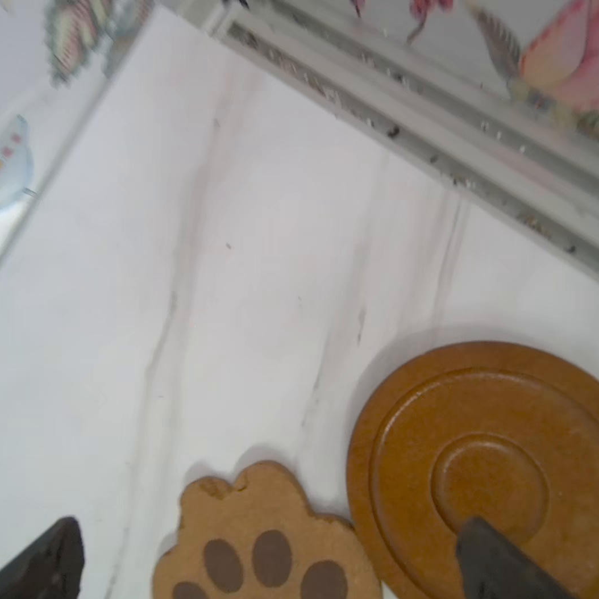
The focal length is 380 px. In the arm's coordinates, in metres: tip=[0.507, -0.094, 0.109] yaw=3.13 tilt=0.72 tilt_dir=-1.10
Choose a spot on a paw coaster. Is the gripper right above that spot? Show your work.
Paw coaster: pixel (266, 590)
Where the gripper would land: (336, 466)
Offset right in the image: about -0.034 m
Offset up in the image: about -0.054 m
Image right, in the arm's axes = (cos(yaw), sin(yaw)) = (cos(3.13), sin(3.13)) = (-1.000, 0.012)
Image up, in the arm's axes = (-sin(yaw), cos(yaw)) = (-0.012, -1.000)
Move = offset right * image right + offset up * image up = -0.034 * (-1.000, 0.012) + (-0.054) * (-0.012, -1.000) = (0.035, 0.054) m
Target = tip + move = (0.507, -0.094) + (0.035, 0.054) = (0.542, -0.040) m
Distance to move = sqrt(0.035^2 + 0.054^2) = 0.064 m
Lined up (within 0.02 m)? 0.064 >= 0.02, so no
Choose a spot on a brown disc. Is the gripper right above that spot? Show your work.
Brown disc: pixel (490, 432)
Where the gripper would land: (336, 466)
Offset right in the image: about 0.064 m
Offset up in the image: about 0.018 m
Image right, in the arm's axes = (cos(yaw), sin(yaw)) = (cos(3.13), sin(3.13)) = (-1.000, 0.012)
Image up, in the arm's axes = (-sin(yaw), cos(yaw)) = (-0.012, -1.000)
Move = offset right * image right + offset up * image up = 0.064 * (-1.000, 0.012) + 0.018 * (-0.012, -1.000) = (-0.064, -0.017) m
Target = tip + move = (0.507, -0.094) + (-0.064, -0.017) = (0.443, -0.111) m
Distance to move = sqrt((-0.064)^2 + (-0.017)^2) = 0.066 m
Lined up (within 0.02 m)? 0.066 >= 0.02, so no
